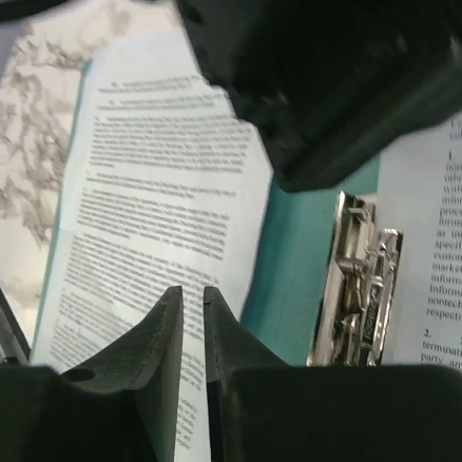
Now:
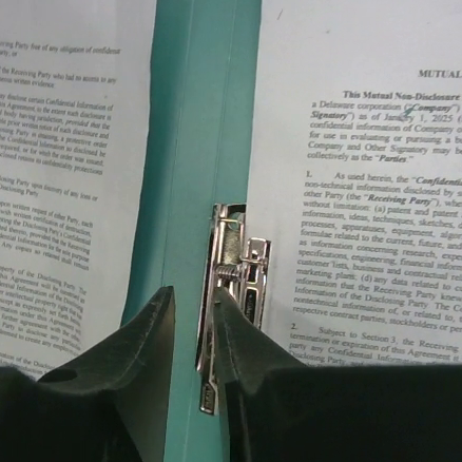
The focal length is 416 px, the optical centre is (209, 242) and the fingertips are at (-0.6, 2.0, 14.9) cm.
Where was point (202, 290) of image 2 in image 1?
[324, 283]
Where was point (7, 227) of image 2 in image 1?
[168, 225]
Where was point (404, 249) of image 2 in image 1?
out of view
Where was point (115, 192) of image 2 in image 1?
[249, 186]
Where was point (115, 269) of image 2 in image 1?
[243, 259]
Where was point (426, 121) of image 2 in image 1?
out of view
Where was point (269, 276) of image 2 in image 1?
[399, 272]
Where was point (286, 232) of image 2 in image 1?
[421, 222]
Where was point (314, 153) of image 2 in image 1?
[458, 132]
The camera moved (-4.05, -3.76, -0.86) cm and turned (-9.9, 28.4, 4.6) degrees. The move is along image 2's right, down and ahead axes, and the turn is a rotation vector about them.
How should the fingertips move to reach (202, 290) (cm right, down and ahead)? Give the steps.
Match in image 1: (324, 283)
Lens distortion: small
Corrected for the turn = (324, 283) rotated by (9.9, -28.4, -4.6) degrees = (113, 209)
Disparity in x = 113 − 202 = -89 px
Pixels from centre = 113 − 209 = -96 px
Depth = (focal length × move right − pixels from centre × move ahead) / disparity = (416 × (-4.05) − (-96) × (-0.86)) / (-89) = (-1684.8 − 82.56) / (-89) = -1767.36 / (-89) = 19.9 cm
Right of the camera = (x − centre x) × depth / focal length = (202 − 209) × 19.9 / 416 = -0.3 cm
Down from the camera = (y − centre y) × depth / focal length = (290 − 242) × 19.9 / 416 = 2.3 cm
Offset = (right, down, depth) − fingertips = (-0.3, 2.3, 19.9) − (-0.6, 2.0, 14.9) = (0.3, 0.3, 5.0) cm
Between the fingers? no
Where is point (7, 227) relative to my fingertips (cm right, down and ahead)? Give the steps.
Match in image 1: (168, 225)
Lens distortion: small
Corrected for the turn = (168, 225) rotated by (9.9, -28.4, -4.6) degrees = (-82, 153)
Disparity in x = -82 − 7 = -89 px
Pixels from centre = -82 − 209 = -291 px
Depth = (focal length × move right − pixels from centre × move ahead) / disparity = (416 × (-4.05) − (-291) × (-0.86)) / (-89) = (-1684.8 − 250.26) / (-89) = -1935.06 / (-89) = 21.7 cm
Right of the camera = (x − centre x) × depth / focal length = (7 − 209) × 21.7 / 416 = -10.5 cm
Down from the camera = (y − centre y) × depth / focal length = (227 − 242) × 21.7 / 416 = -0.8 cm
Offset = (right, down, depth) − fingertips = (-10.5, -0.8, 21.7) − (-0.6, 2.0, 14.9) = (-9.9, -2.8, 6.8) cm
Between the fingers? no
